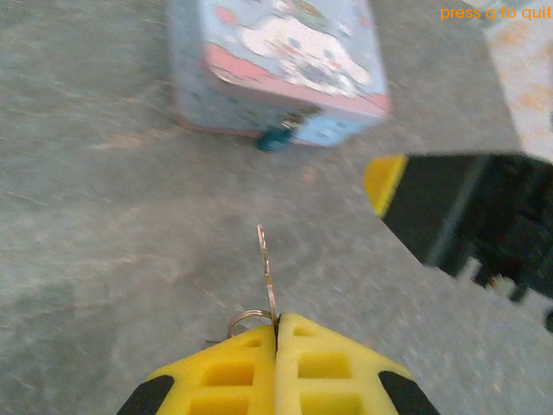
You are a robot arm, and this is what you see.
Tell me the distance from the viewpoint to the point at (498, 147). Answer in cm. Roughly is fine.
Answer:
roughly 59 centimetres
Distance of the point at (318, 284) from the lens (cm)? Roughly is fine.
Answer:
roughly 30 centimetres
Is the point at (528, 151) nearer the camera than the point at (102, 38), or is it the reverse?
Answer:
the point at (102, 38)
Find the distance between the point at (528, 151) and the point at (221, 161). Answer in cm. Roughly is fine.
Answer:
roughly 70 centimetres
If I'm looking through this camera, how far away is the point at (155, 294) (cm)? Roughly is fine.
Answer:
roughly 23 centimetres
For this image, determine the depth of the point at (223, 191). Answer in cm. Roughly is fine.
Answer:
roughly 28 centimetres
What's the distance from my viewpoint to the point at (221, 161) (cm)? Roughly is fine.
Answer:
roughly 28 centimetres
